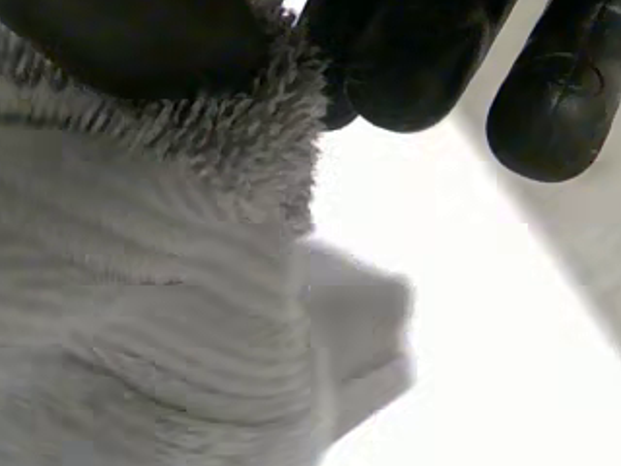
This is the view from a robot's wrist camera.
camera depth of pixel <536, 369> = 53 cm.
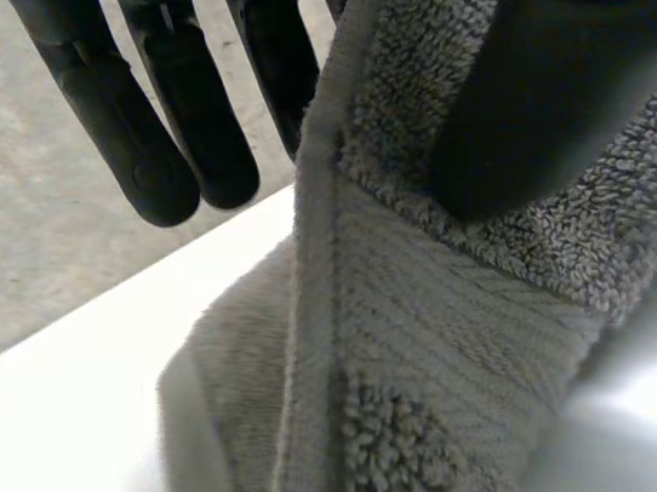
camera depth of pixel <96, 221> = 53 cm.
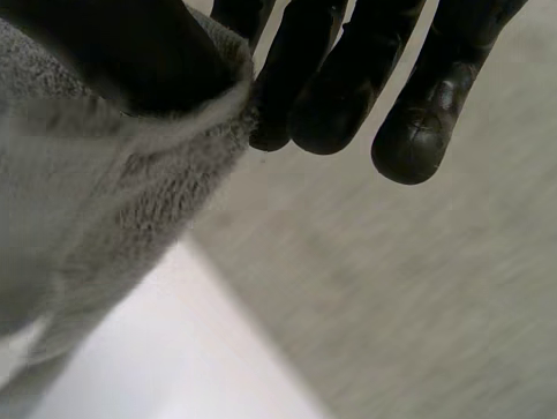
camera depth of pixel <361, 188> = 68 cm.
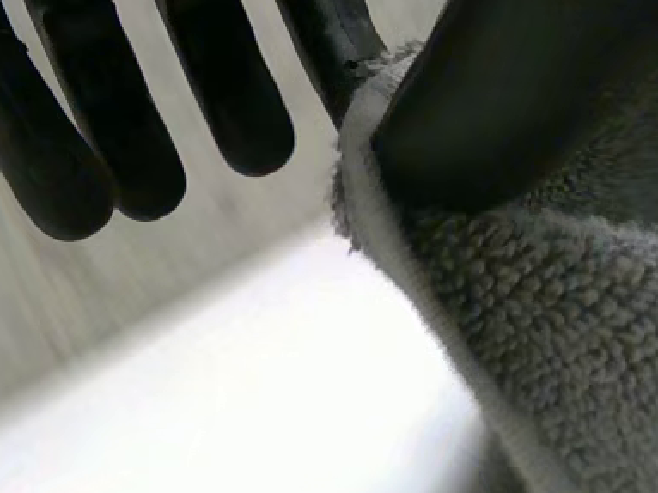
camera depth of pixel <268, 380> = 46 cm.
